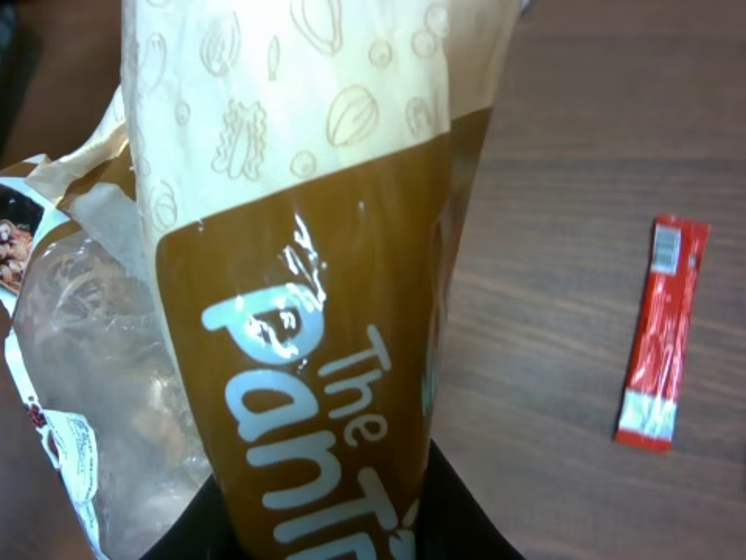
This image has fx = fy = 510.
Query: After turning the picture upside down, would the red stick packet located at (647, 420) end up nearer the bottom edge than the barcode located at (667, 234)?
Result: no
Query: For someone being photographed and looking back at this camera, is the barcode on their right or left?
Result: left
